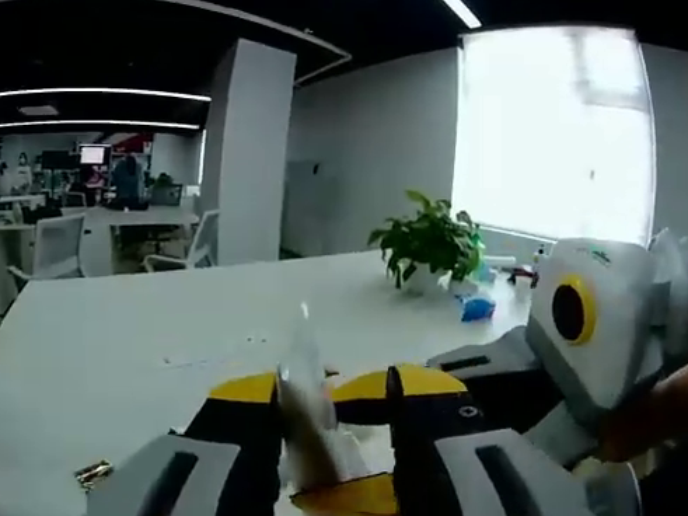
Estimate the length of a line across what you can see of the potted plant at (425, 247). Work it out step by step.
True span ≈ 30.9 cm
Opposite edges: (395, 283), (453, 216)
Span in pixels = √((453 − 395)² + (283 − 216)²) = 89 px
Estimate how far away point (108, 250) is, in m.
1.779
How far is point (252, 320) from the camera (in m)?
0.722
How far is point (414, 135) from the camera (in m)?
2.692
